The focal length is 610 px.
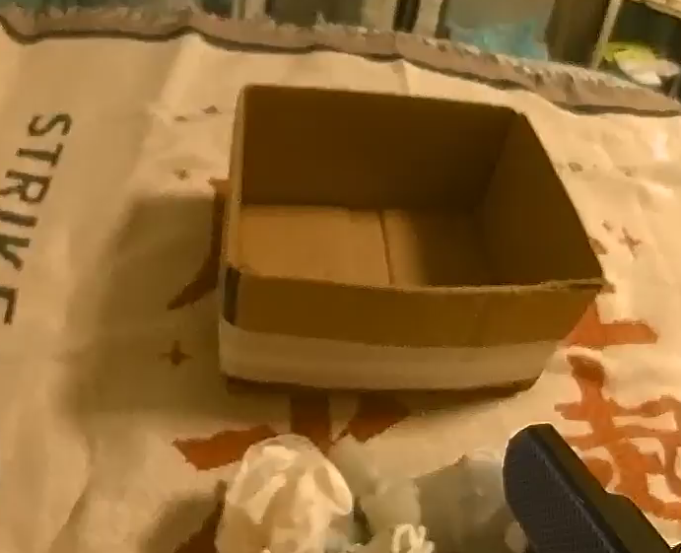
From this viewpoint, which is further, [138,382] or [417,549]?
[138,382]

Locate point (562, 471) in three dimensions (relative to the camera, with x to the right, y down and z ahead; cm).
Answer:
(3.8, 3.3, 9.5)

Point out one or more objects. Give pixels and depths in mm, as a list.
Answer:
- blanket (77,539): 278 mm
- box (402,234): 484 mm

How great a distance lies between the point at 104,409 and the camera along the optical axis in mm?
343

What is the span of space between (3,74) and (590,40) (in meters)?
2.03

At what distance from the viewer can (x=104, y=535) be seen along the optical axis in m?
0.28

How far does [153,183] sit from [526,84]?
1.600 ft

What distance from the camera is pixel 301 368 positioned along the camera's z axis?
0.34 m

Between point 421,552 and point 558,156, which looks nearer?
point 421,552

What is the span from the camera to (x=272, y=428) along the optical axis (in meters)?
0.36

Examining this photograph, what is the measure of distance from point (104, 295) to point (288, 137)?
0.17m

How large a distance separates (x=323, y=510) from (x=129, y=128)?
38.1 cm

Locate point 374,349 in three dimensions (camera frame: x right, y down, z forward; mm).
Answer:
(19, 40, 330)

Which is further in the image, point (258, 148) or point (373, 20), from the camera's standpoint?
point (373, 20)

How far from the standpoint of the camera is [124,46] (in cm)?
58.3

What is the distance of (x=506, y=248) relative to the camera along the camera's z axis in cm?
45.5

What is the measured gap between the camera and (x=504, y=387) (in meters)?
0.40

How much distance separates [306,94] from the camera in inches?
16.36
